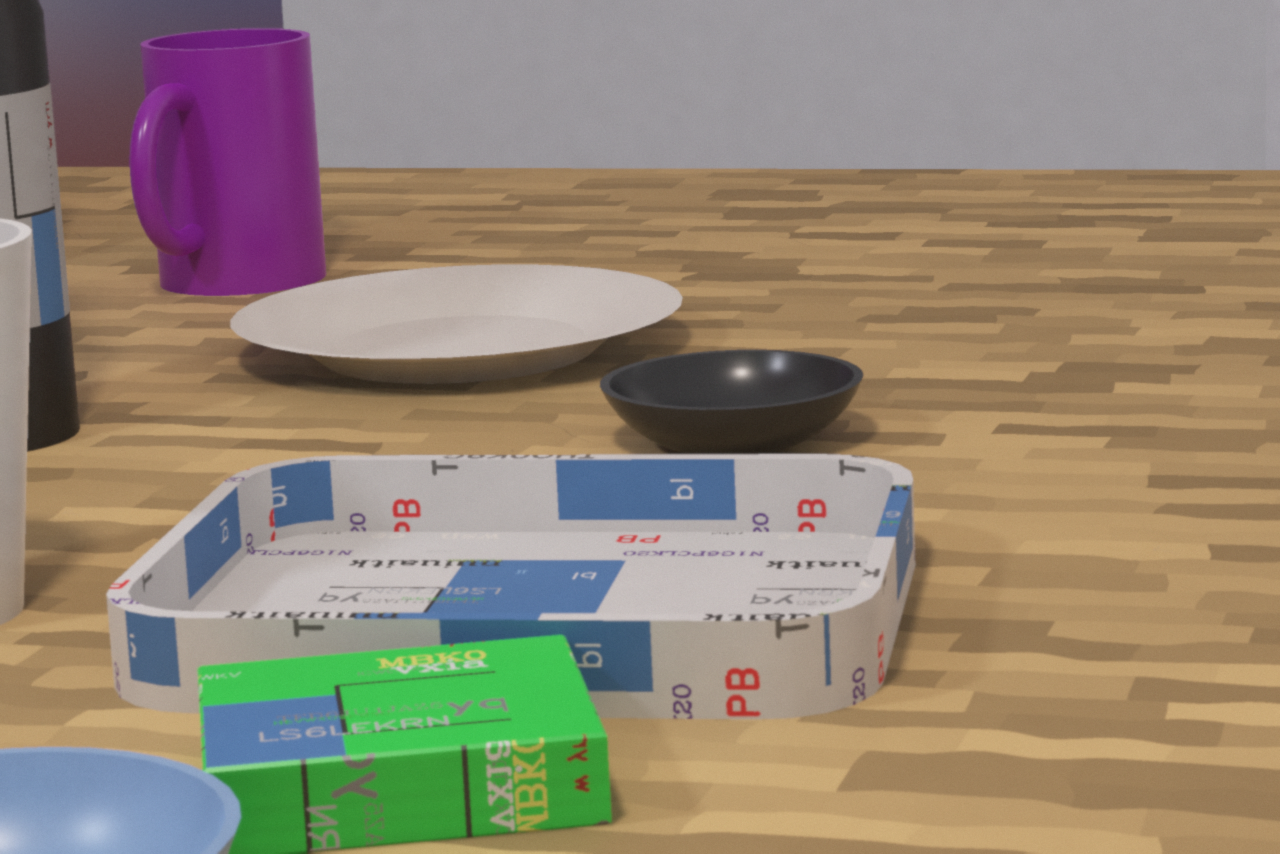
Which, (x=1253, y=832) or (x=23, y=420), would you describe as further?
(x=23, y=420)

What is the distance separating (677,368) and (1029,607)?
0.24m

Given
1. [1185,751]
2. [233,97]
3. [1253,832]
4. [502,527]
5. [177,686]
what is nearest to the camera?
[1253,832]

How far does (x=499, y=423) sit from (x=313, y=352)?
0.264 ft

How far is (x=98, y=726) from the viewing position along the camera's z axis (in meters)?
0.78

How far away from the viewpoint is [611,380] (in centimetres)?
102.3

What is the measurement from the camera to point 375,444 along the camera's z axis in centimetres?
104.1

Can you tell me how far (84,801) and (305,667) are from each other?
0.08m

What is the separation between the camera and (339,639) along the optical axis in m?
0.78

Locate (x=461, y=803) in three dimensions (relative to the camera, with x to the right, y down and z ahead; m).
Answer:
(-0.038, 0.080, 0.695)

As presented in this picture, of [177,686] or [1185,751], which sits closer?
[1185,751]

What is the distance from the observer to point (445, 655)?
75.4cm

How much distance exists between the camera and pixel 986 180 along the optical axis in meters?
1.47

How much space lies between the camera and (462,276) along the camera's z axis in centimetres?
123.3

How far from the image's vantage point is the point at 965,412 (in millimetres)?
1048

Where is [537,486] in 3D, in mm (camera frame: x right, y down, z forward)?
(-29, 17, 917)

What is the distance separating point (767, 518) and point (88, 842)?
0.28m

